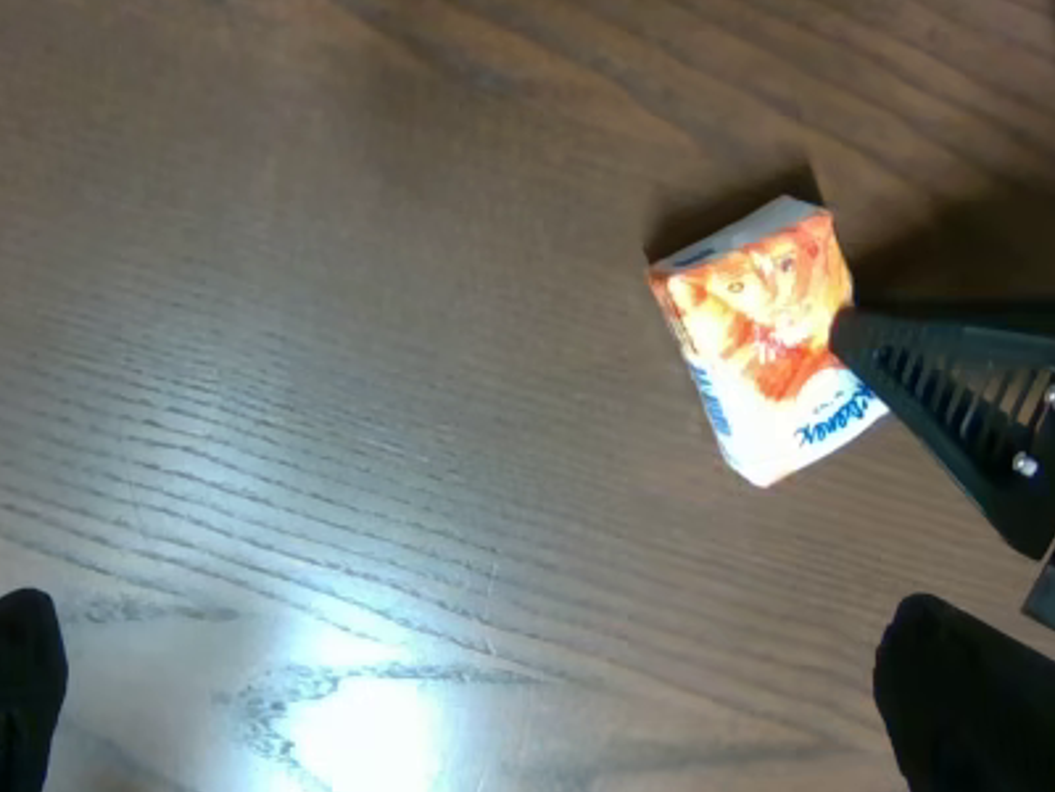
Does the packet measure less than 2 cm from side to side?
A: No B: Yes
A

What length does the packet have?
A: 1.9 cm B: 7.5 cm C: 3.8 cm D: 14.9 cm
B

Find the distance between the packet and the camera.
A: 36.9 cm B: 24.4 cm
B

